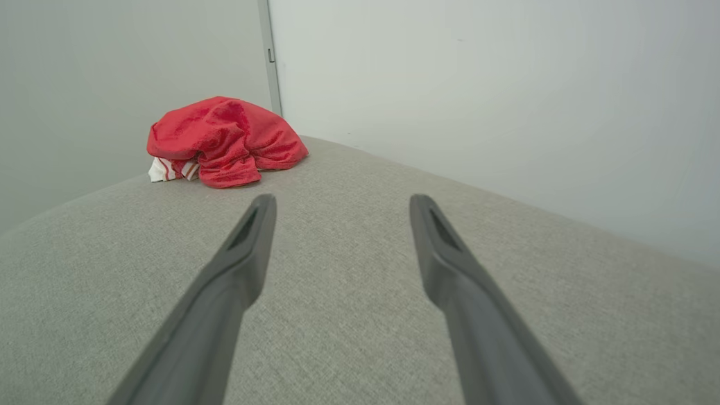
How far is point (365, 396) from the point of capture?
0.201m

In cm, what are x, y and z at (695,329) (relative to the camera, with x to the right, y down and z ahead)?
(23.7, 9.0, 24.3)

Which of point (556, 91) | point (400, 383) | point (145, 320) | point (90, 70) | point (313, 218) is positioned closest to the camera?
point (400, 383)

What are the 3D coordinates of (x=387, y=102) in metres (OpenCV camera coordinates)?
(0.057, -0.214, 0.712)

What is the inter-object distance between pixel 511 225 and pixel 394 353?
0.673ft

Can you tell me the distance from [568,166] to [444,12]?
0.322 m

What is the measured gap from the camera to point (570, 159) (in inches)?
20.59

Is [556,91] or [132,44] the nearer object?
[556,91]

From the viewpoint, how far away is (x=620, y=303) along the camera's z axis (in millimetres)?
264

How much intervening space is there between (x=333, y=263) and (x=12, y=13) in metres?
0.729

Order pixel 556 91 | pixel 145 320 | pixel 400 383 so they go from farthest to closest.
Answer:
pixel 556 91
pixel 145 320
pixel 400 383

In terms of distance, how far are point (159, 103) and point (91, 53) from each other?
0.159 meters

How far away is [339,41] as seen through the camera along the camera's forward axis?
0.734 m

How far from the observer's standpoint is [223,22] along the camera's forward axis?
77.1 centimetres

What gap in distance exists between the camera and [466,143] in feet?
2.055

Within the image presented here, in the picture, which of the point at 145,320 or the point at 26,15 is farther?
the point at 26,15

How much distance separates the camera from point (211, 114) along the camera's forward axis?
42.0cm

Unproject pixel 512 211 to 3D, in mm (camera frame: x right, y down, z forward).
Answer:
(171, 9, 391)

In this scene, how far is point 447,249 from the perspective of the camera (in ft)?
0.273

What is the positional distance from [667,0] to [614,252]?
316mm

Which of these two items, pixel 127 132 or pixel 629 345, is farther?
pixel 127 132

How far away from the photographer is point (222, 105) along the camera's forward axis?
17.02 inches

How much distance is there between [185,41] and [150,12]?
88 millimetres
